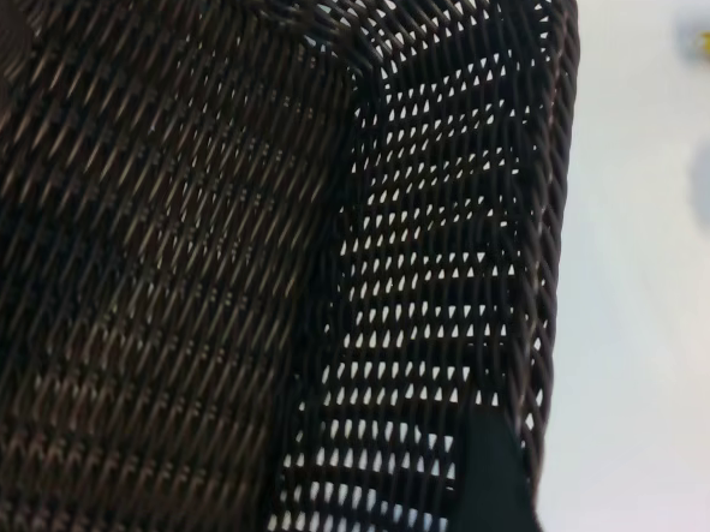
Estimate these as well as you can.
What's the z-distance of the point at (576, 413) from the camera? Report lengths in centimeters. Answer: 31.5 cm.
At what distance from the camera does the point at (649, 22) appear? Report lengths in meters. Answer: 0.372 m.
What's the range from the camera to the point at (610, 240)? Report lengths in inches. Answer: 13.3 in.
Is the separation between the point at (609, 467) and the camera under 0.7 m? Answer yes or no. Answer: Yes.
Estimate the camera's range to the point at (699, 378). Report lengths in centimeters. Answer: 35.9 cm.
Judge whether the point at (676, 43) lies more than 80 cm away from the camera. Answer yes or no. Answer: No.
